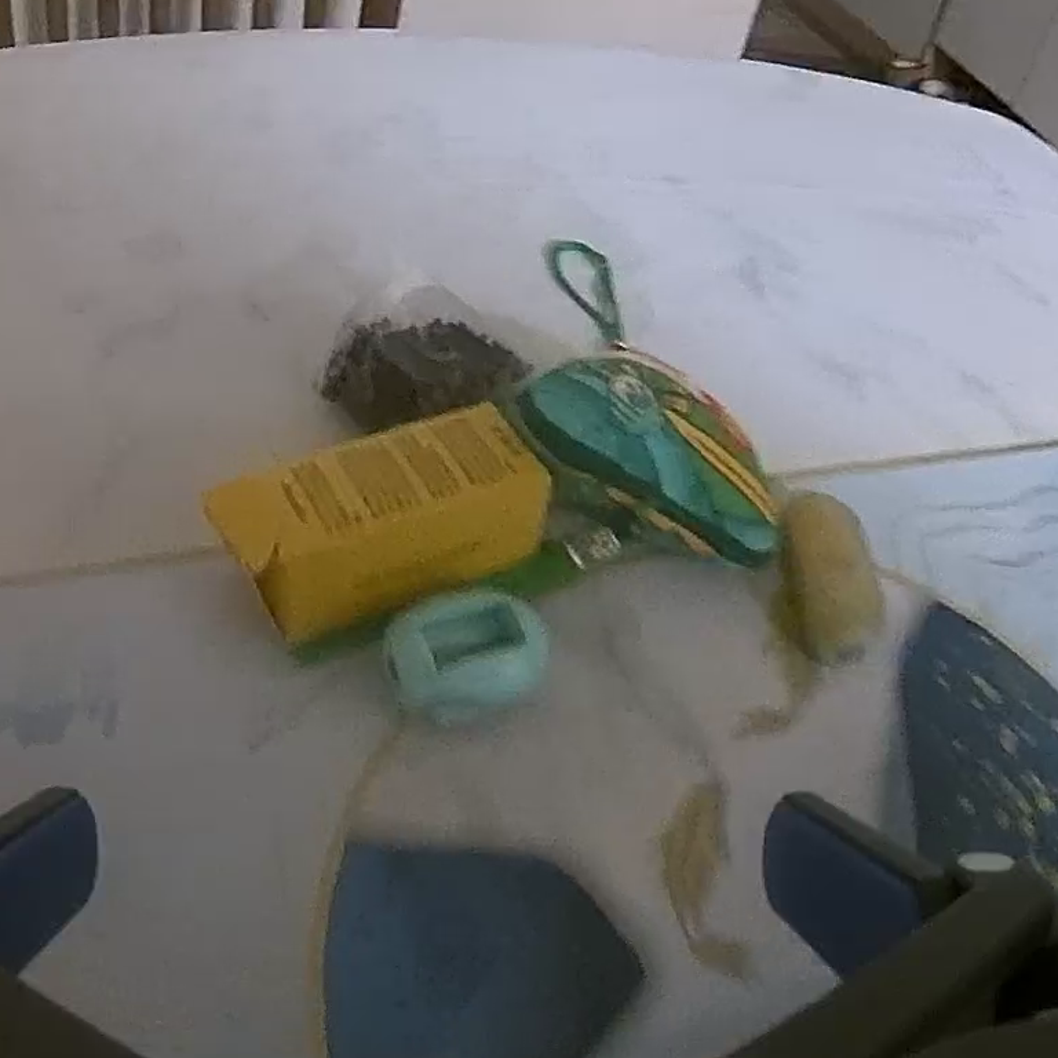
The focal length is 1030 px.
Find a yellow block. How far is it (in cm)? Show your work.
Position in the image: (356, 532)
Opposite edges: (246, 569), (543, 467)
Span in pixels = √((543 - 246)² + (569 - 467)²) = 314 px
Real span ≈ 7.4 cm
Depth = focal length · real span / span in pixels = 1030 · 7.4 / 314 = 24.3 cm
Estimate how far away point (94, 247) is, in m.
0.319
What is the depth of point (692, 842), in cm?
22.5
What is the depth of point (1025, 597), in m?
0.279
